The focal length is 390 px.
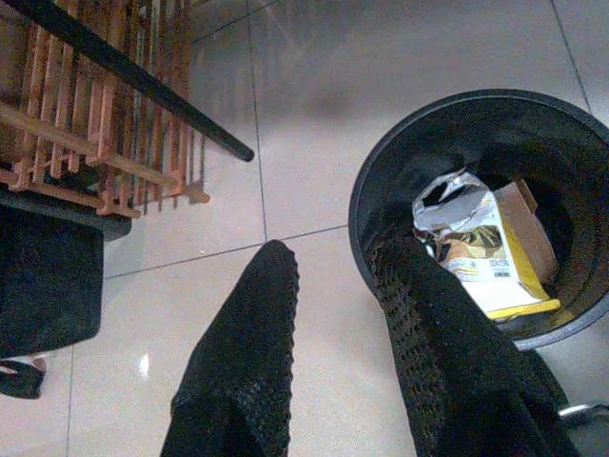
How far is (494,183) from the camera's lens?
50.6 cm

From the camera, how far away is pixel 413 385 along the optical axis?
0.243 ft

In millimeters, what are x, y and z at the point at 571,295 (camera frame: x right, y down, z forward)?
(268, 67, 389)

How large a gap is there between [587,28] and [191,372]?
78.8 centimetres

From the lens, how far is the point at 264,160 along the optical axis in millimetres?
801

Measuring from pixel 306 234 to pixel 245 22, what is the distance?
0.537m

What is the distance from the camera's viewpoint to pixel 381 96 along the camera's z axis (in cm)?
72.4

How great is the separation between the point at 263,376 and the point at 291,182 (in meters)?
0.714

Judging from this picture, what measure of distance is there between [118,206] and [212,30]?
47.5 cm

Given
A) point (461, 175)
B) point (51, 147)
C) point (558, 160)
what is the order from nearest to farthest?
point (558, 160)
point (461, 175)
point (51, 147)

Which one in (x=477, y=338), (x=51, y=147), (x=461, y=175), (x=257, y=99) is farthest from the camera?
(x=257, y=99)

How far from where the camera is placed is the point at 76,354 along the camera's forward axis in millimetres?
921

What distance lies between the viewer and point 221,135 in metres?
0.720

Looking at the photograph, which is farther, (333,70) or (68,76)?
(333,70)

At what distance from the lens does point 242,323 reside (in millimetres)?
69

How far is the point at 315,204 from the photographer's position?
73.4 cm

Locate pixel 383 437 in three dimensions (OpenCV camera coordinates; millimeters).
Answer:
(119, 324, 598)

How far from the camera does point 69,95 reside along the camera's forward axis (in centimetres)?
63.2

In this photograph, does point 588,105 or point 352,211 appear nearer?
point 352,211

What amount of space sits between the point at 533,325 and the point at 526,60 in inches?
18.36

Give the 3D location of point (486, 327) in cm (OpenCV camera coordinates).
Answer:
(3.1, 1.7, 6.6)

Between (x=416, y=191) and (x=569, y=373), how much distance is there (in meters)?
0.329

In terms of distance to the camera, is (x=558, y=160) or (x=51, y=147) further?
(x=51, y=147)
